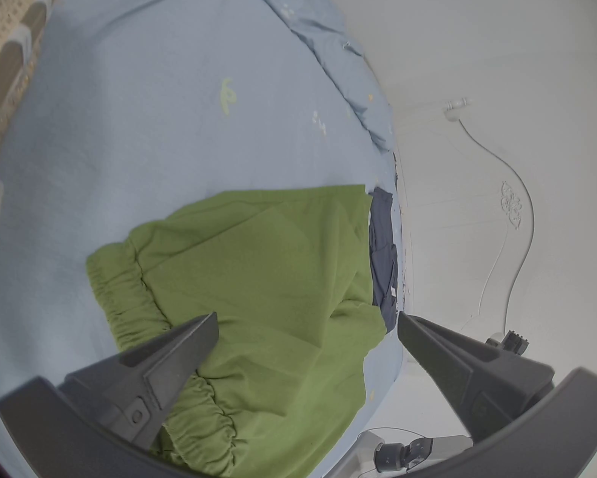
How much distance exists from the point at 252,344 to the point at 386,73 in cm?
185.2

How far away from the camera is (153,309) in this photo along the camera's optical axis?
0.11 metres

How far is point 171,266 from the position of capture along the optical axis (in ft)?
0.39

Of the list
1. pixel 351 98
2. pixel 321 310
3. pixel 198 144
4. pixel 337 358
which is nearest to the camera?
pixel 198 144

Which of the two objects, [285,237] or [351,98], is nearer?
[285,237]

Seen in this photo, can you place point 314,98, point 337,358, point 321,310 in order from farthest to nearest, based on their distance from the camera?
1. point 314,98
2. point 337,358
3. point 321,310

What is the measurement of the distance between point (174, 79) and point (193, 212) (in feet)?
0.41

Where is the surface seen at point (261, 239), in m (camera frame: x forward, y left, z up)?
(0.169, 0.032, -0.001)

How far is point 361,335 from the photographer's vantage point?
0.29 metres

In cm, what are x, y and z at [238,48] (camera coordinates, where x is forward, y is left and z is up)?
(17.8, 8.2, 24.1)

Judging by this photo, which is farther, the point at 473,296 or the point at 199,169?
the point at 473,296

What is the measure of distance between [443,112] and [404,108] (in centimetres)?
30.5

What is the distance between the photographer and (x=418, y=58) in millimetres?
943

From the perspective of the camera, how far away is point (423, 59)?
37.13 inches

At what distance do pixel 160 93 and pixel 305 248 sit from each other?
19.8cm

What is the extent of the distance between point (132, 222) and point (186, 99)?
4.58 inches

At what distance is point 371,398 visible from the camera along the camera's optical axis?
16.88 inches

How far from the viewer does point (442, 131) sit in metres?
0.84

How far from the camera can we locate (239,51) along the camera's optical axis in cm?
18.0

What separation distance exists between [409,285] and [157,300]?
95.1 cm

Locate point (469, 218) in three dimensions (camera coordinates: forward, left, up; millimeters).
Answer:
(696, -769, 78)

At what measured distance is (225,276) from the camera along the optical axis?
0.458 feet

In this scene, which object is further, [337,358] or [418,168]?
[418,168]
